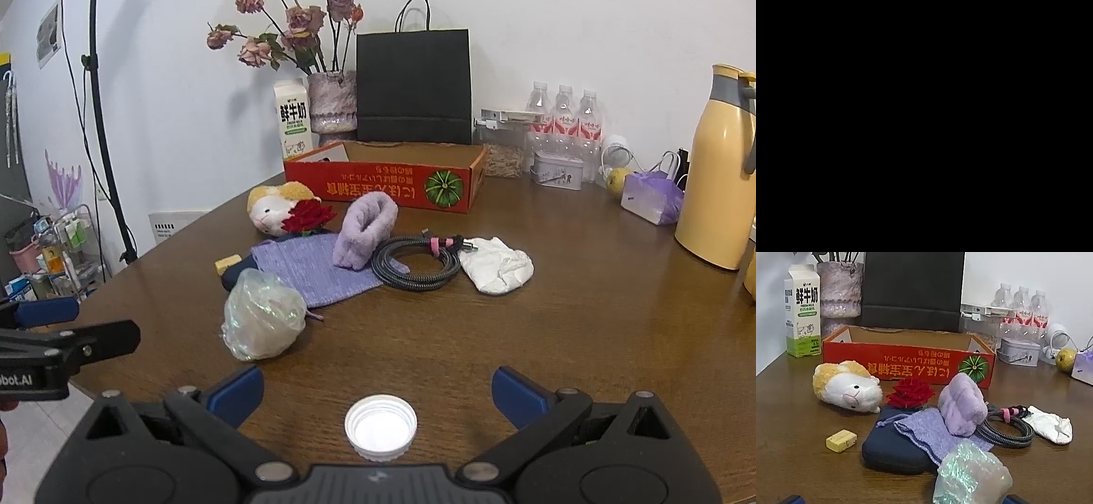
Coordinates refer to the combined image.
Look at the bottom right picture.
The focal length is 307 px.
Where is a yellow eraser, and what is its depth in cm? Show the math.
Position in the image: (840, 441)
Opposite edges: (828, 449), (854, 433)
Size in the image = sqrt((854 - 828)**2 + (449 - 433)**2) = 31 px
Physical size ~ 3.5 cm
Distance = focal length * physical size / size in the image = 307 * 3.5 / 31 = 34.7 cm
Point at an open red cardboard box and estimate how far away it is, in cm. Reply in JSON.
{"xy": [908, 357], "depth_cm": 55.2}
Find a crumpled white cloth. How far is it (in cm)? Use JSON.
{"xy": [1050, 425], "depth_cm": 41.5}
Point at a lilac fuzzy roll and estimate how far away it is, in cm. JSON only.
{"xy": [963, 403], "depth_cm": 36.4}
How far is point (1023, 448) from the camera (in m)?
0.37
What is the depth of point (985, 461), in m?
0.24
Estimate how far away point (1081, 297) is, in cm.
85.1
